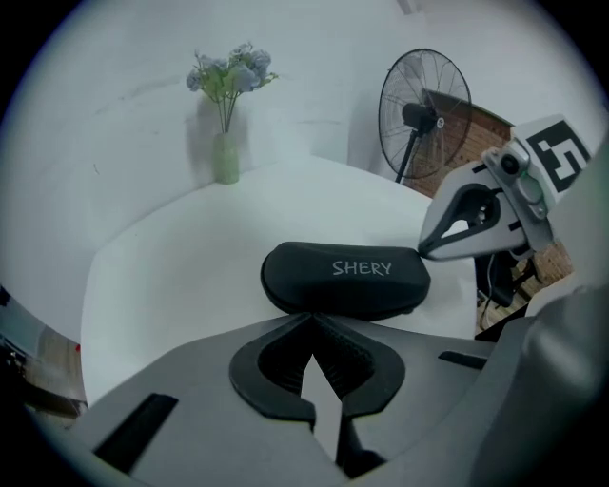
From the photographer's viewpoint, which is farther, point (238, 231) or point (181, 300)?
point (238, 231)

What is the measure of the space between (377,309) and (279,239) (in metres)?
0.15

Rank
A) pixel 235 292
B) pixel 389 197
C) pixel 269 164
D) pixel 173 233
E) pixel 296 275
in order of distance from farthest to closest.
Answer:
pixel 269 164 → pixel 389 197 → pixel 173 233 → pixel 235 292 → pixel 296 275

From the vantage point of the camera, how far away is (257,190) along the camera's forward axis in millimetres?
313

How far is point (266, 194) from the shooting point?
30.1 centimetres

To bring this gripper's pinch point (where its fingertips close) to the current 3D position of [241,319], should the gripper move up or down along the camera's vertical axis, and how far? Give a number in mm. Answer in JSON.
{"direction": "down", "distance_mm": 23}

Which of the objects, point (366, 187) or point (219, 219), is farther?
point (366, 187)

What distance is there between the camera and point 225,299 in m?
0.14

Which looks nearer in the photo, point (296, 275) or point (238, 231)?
point (296, 275)

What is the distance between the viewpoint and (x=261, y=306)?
0.14 meters

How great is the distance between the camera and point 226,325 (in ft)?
0.40

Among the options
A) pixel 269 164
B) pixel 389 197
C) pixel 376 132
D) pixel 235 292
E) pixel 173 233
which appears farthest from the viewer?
pixel 376 132

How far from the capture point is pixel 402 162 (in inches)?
32.30

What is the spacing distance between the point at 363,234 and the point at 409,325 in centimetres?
14.5

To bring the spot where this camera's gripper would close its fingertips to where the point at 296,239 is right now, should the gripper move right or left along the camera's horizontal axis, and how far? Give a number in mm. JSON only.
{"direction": "left", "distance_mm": 25}

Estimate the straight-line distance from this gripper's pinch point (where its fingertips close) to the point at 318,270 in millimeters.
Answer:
31

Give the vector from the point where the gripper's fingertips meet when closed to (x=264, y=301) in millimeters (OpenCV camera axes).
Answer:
(-55, 9, 32)

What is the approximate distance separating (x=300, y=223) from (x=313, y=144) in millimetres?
487

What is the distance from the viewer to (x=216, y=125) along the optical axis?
0.27 metres

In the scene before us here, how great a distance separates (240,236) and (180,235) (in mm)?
119

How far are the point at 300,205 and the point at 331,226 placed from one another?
0.08m

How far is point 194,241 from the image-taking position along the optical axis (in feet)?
0.64

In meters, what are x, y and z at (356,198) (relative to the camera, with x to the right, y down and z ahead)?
(0.108, -0.099, 0.307)

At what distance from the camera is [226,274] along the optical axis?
162mm

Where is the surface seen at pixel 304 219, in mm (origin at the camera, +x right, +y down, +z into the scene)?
(-7, -40, 244)

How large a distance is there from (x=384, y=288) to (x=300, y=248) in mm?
83

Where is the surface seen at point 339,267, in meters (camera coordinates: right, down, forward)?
(0.026, 0.021, 0.118)
